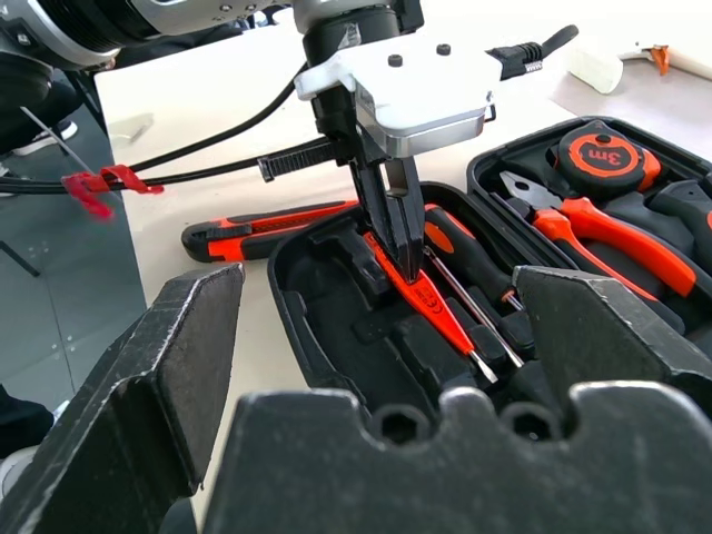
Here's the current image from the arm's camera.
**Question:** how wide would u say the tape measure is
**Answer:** around 6.0 centimetres

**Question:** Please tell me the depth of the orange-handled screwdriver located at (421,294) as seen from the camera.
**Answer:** around 24.5 centimetres

